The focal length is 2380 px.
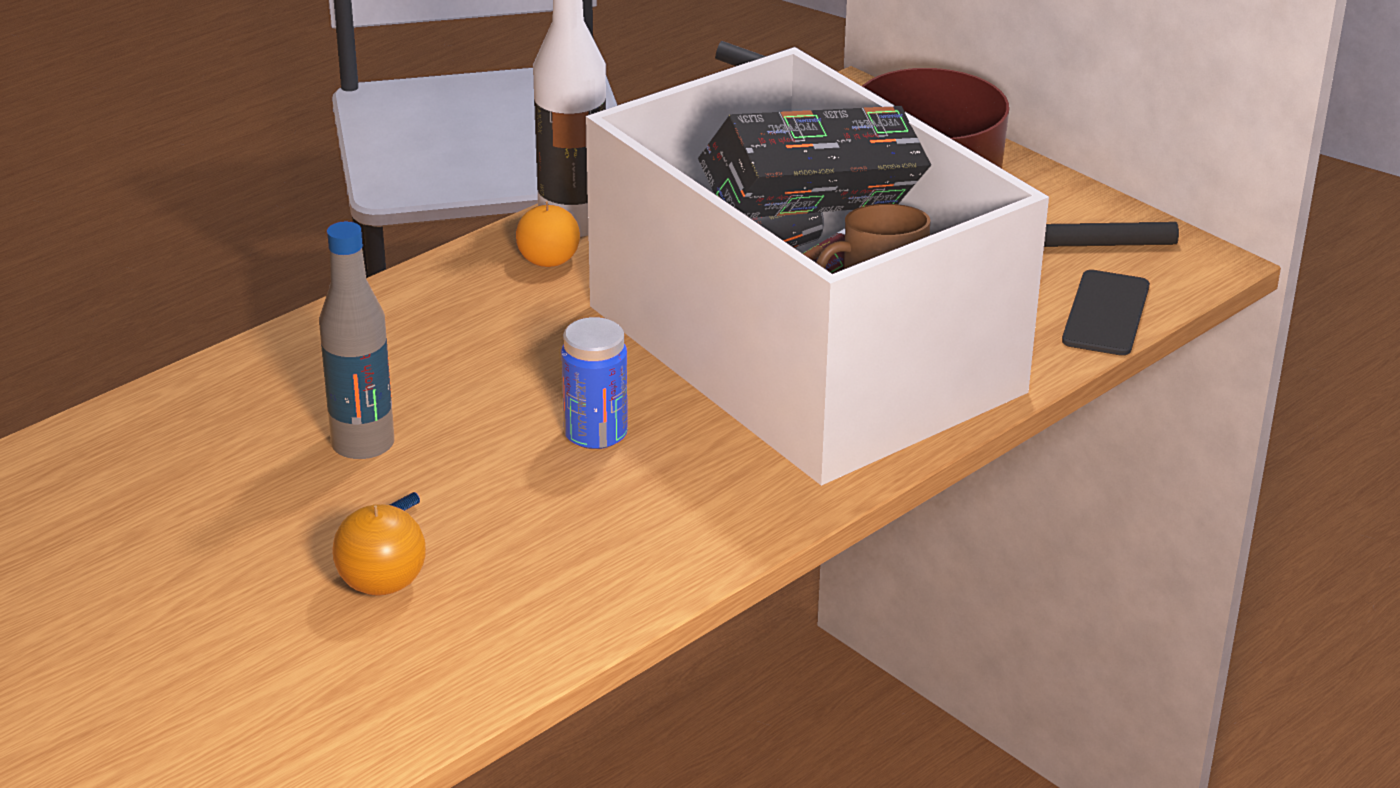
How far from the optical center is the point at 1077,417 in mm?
2852

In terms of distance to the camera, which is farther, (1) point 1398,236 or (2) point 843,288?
(1) point 1398,236

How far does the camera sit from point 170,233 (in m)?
4.314

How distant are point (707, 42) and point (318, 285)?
1.184 metres

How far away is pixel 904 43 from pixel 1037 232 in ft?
2.174

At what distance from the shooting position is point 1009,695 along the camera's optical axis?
315.8cm

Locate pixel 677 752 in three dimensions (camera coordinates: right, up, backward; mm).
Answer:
(-30, -483, -3205)

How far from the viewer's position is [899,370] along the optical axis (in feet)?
7.193

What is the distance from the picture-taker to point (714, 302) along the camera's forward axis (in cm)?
224.8

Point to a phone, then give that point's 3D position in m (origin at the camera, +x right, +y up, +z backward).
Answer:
(1106, 312), at (0.416, 0.083, -2.436)

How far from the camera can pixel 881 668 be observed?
3349 mm

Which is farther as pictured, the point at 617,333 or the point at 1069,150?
the point at 1069,150

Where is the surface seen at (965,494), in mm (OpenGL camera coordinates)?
(342, -129, -3064)

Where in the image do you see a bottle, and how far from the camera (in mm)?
(354,353), 2163 mm

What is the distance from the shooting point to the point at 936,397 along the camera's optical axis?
2.245m

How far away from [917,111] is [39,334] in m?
1.910

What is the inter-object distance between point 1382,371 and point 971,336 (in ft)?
6.412

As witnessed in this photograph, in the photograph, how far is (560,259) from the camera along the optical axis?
2492 mm
